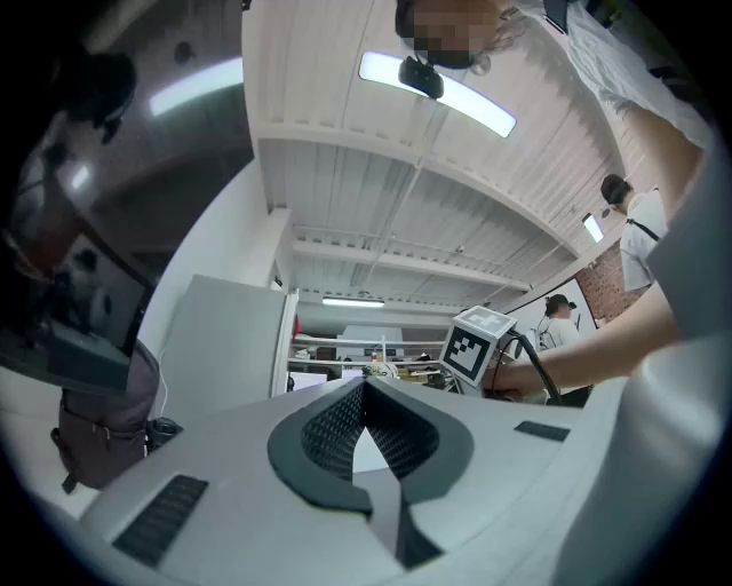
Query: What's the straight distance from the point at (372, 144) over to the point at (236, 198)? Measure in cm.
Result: 113.4 cm or so.
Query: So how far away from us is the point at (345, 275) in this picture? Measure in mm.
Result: The point at (345, 275) sits about 3242 mm away.
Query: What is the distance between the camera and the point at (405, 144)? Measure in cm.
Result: Maybe 132.3 cm.
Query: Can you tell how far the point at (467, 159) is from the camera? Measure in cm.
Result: 138.1 cm, roughly.
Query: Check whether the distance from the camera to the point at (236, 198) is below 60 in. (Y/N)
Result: Y
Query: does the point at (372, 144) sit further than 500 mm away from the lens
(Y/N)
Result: Y
